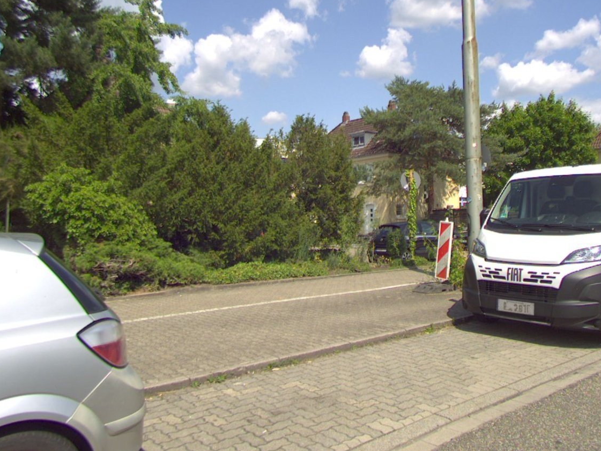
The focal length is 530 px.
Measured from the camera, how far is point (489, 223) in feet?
24.5

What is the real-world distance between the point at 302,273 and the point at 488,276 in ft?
19.2

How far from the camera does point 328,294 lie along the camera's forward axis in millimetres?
9442

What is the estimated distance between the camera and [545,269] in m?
6.08

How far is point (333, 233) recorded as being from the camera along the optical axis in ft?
51.6

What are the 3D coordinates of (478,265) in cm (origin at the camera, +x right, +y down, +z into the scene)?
(224, 48, 673)

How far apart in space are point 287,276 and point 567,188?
231 inches

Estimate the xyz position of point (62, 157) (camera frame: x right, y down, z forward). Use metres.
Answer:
(-4.69, -1.29, 10.46)

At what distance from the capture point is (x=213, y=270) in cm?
1269

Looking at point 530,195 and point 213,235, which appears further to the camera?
point 213,235

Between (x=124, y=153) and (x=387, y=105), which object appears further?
(x=387, y=105)

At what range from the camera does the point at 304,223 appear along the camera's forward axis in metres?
14.5

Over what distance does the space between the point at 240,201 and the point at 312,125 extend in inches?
146

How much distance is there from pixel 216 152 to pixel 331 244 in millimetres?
4331

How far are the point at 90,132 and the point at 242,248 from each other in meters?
4.37

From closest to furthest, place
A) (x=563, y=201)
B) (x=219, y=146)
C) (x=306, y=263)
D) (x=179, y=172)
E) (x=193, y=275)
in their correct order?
(x=563, y=201) < (x=193, y=275) < (x=179, y=172) < (x=219, y=146) < (x=306, y=263)

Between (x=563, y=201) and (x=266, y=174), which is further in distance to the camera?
(x=266, y=174)

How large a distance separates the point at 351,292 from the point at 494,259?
3.42 metres

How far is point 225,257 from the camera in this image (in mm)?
13114

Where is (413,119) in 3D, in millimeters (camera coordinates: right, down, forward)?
(7293, -6637, 34412)

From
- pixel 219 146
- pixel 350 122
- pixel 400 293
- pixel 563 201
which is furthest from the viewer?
pixel 350 122

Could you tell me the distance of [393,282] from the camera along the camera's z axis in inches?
444

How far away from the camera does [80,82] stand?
1647 centimetres
